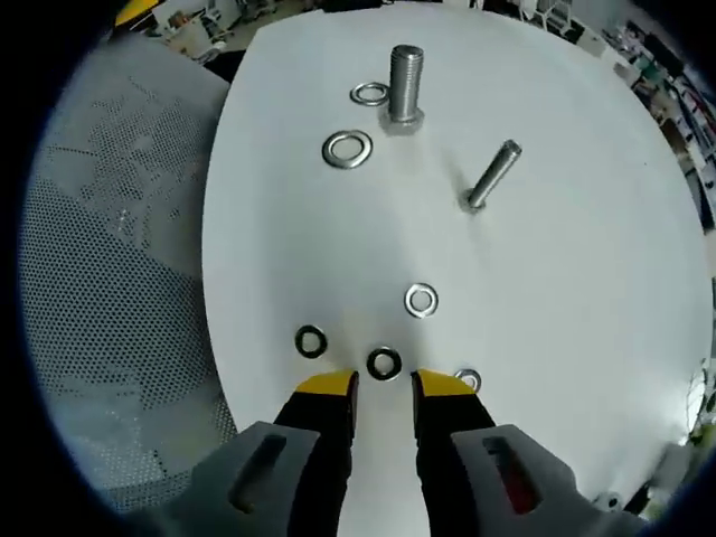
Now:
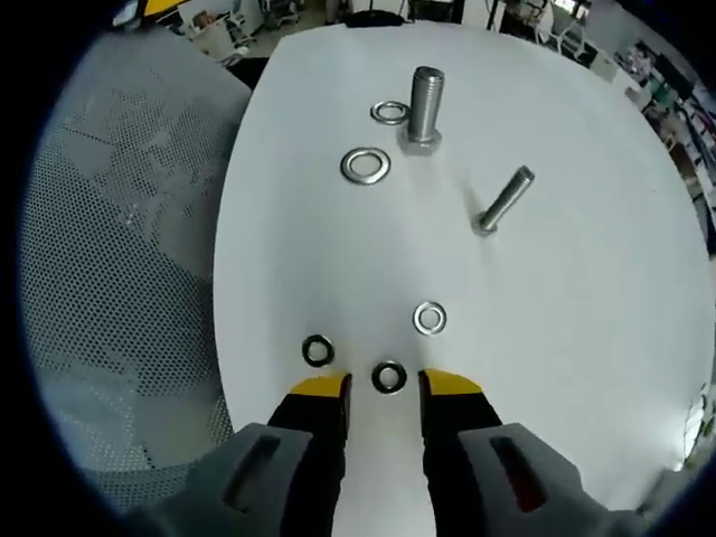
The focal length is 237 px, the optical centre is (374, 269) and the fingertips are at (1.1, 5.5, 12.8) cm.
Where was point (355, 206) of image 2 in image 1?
[339, 191]
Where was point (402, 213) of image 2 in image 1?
[387, 194]
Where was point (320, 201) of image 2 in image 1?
[303, 189]
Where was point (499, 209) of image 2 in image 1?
[487, 184]
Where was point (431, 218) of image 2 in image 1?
[417, 198]
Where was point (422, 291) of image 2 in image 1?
[412, 273]
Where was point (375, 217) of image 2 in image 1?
[360, 201]
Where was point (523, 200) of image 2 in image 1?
[510, 174]
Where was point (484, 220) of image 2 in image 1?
[472, 197]
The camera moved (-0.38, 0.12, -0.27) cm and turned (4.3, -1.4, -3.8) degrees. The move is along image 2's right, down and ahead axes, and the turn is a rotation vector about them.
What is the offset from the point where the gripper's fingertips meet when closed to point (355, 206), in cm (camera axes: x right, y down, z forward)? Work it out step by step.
Same point in image 1: (339, 191)
Lens distortion: small
Corrected for the turn = (339, 191) rotated by (-4.3, 1.4, 3.8) degrees = (350, 209)
Parallax in x = 350 - 355 = -5 px, too small to triangulate
Estimated depth ≈ 15.4 cm
Right of the camera = (x - centre x) * depth / focal length = (355 - 374) * 15.4 / 237 = -1.2 cm
Down from the camera = (y - centre y) * depth / focal length = (206 - 269) * 15.4 / 237 = -4.1 cm
From the fingertips = (right, down, depth) - fingertips = (-1.2, -4.1, 15.4) - (1.1, 5.5, 12.8) = (-2.3, -9.6, 2.6) cm
Would closing now pinch that exact spot? no
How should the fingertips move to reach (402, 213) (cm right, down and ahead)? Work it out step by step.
Same point in image 1: (387, 194)
Lens distortion: small
Corrected for the turn = (387, 194) rotated by (-4.3, 1.4, 3.8) degrees = (397, 214)
Parallax in x = 397 - 402 = -5 px, too small to triangulate
Estimated depth ≈ 15.1 cm
Right of the camera = (x - centre x) * depth / focal length = (402 - 374) * 15.1 / 237 = 1.8 cm
Down from the camera = (y - centre y) * depth / focal length = (213 - 269) * 15.1 / 237 = -3.6 cm
From the fingertips = (right, down, depth) - fingertips = (1.8, -3.6, 15.1) - (1.1, 5.5, 12.8) = (0.7, -9.1, 2.3) cm
Would closing now pinch that exact spot? no
